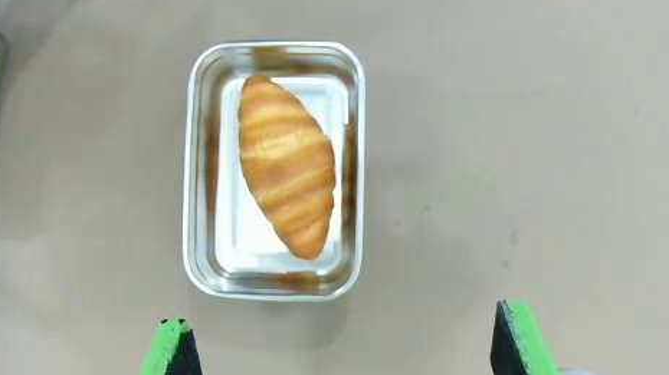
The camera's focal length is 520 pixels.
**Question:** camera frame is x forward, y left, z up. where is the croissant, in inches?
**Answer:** (14.4, 1.4, 1.4)

